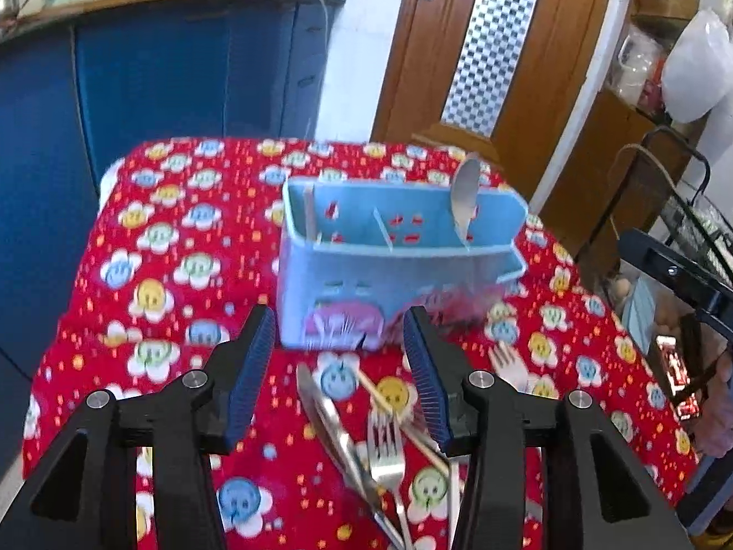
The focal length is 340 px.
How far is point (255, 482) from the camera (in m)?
0.158
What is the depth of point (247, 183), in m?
0.392
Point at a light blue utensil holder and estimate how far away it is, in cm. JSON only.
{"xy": [384, 249], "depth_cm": 18.4}
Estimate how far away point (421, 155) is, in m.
0.533
